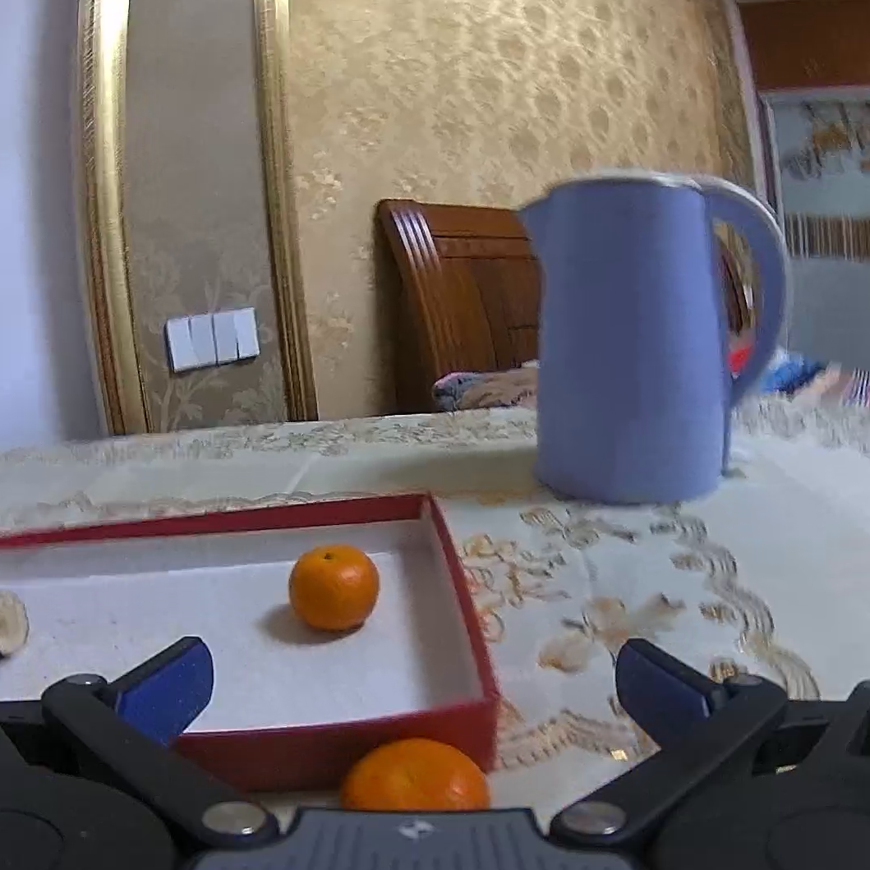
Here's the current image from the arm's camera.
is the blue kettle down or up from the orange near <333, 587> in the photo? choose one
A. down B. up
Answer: B
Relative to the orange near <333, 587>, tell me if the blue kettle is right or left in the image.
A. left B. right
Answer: B
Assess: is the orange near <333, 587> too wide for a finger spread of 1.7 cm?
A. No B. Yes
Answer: B
